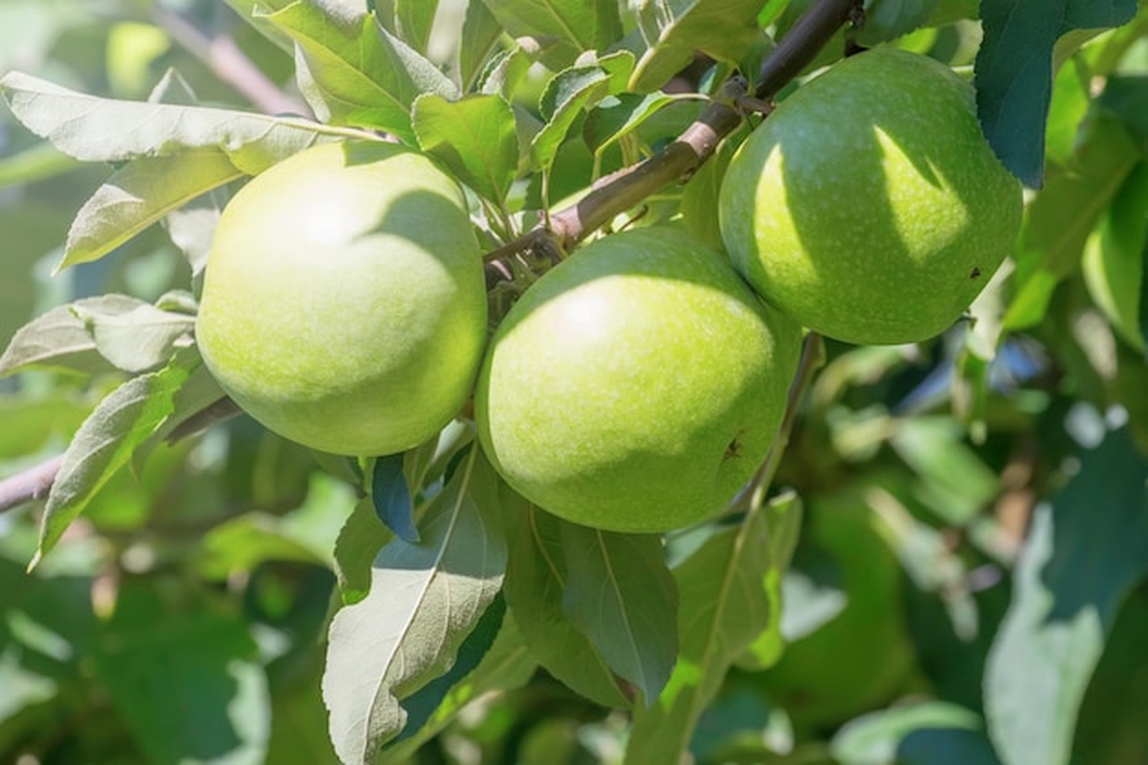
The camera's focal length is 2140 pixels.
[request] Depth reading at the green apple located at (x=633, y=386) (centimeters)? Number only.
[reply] 51.1
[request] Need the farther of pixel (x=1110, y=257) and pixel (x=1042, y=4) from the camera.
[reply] pixel (x=1110, y=257)
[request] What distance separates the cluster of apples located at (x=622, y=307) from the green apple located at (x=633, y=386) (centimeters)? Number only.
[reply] 2.0
